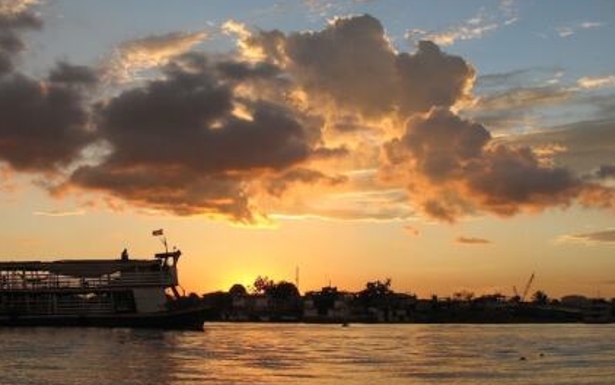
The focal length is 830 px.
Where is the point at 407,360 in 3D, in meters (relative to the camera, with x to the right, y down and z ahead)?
(7.05, 11.94, 58.73)

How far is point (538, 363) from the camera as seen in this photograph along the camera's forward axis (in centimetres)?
5753

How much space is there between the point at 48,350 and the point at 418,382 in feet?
91.8

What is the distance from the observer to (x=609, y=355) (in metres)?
69.9

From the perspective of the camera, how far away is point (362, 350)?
72.7m

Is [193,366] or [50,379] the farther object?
[193,366]

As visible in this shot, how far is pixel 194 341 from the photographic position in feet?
249

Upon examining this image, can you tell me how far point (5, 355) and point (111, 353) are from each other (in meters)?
6.77

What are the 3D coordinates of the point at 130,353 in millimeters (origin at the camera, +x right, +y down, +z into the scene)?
(-11831, 10775, 54663)

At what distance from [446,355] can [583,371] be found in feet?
57.5

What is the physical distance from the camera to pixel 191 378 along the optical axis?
4033 cm

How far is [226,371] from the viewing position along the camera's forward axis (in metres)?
45.8

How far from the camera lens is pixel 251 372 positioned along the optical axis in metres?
45.4

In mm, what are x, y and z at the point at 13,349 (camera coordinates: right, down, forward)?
(-20557, 10985, 56963)

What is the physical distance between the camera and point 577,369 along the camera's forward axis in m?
52.2

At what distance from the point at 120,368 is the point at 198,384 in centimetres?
808

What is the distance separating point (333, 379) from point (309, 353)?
25902 mm

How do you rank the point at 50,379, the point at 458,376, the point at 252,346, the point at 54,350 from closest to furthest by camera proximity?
the point at 50,379 < the point at 458,376 < the point at 54,350 < the point at 252,346

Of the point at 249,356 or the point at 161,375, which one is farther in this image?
the point at 249,356

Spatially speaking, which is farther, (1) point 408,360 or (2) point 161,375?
(1) point 408,360

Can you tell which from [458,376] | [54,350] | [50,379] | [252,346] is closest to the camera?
[50,379]

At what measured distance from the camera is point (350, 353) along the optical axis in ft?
220

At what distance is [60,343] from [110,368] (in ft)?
77.3
